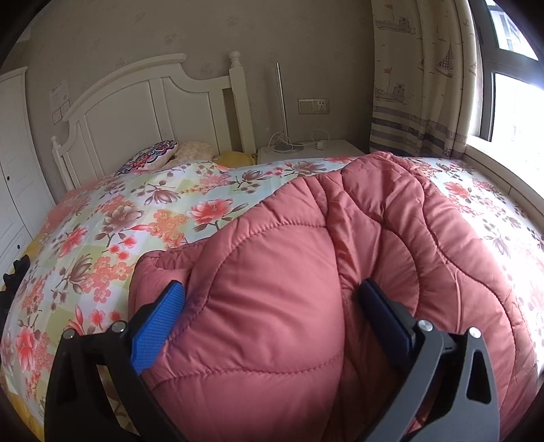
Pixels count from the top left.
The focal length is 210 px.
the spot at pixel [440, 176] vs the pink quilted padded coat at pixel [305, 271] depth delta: 0.281 m
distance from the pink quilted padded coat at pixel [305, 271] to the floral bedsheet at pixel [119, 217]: 0.336 m
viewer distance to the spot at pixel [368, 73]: 0.892 m
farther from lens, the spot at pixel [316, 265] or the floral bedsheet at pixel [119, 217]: the floral bedsheet at pixel [119, 217]
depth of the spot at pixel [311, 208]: 0.142 m
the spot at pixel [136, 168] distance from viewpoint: 0.751 m
